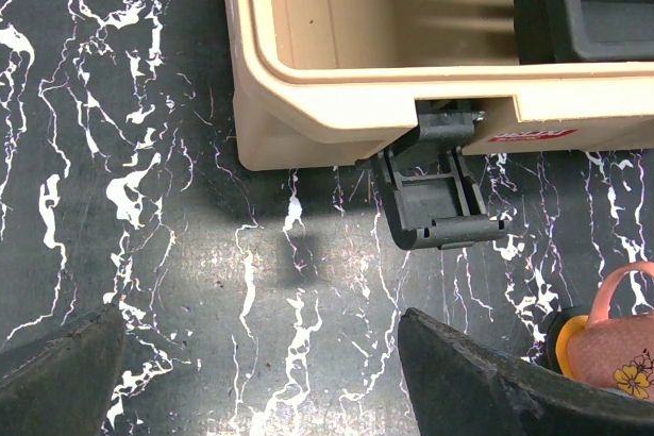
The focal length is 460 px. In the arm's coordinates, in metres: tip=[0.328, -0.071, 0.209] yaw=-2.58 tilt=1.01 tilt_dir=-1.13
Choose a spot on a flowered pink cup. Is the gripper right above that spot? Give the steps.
Flowered pink cup: pixel (652, 355)
Spot straight below the gripper: (211, 314)
Gap right in the picture ≈ 0.284 m
Gap up in the picture ≈ -0.026 m
Picture right, in the arm's axes = (cos(yaw), sin(yaw)) = (cos(-2.58), sin(-2.58)) = (-0.846, -0.533)
Picture up, in the arm's axes = (-sin(yaw), cos(yaw)) = (0.533, -0.846)
Move = gap right * picture right + gap up * picture up = 0.284 * (-0.846, -0.533) + (-0.026) * (0.533, -0.846) = (-0.254, -0.129) m
New position = tip + move = (0.328, -0.071) + (-0.254, -0.129) = (0.074, -0.200) m
Distance to move = sqrt((-0.254)^2 + (-0.129)^2) = 0.285 m
Lined up (within 0.02 m)? 0.285 >= 0.02, so no
